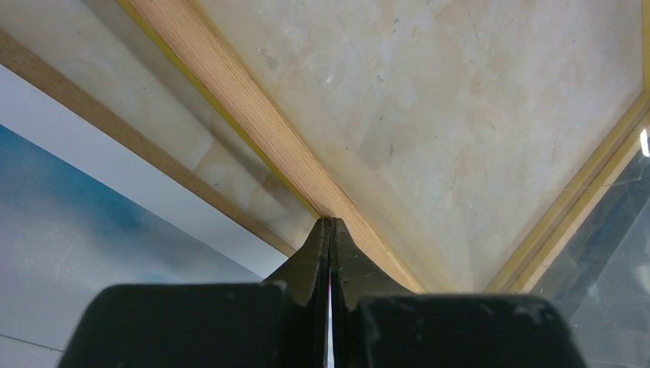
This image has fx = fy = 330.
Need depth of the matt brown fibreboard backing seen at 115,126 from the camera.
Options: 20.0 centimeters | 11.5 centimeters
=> 11.5 centimeters
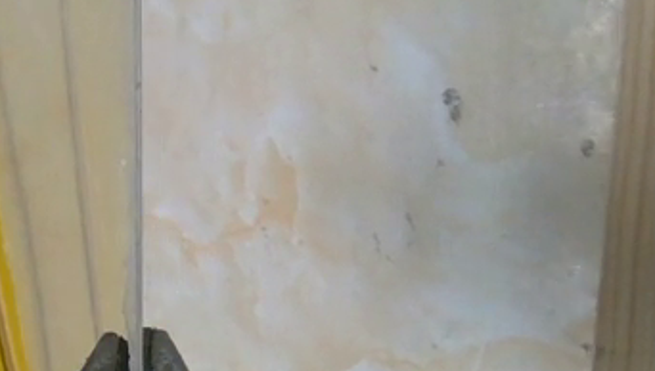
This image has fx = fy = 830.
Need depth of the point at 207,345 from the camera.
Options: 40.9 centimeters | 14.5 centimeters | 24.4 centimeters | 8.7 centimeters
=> 24.4 centimeters
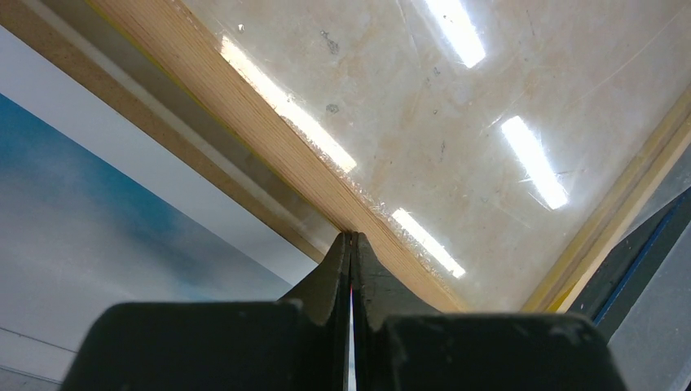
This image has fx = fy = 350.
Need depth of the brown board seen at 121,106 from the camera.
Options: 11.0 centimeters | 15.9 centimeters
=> 11.0 centimeters
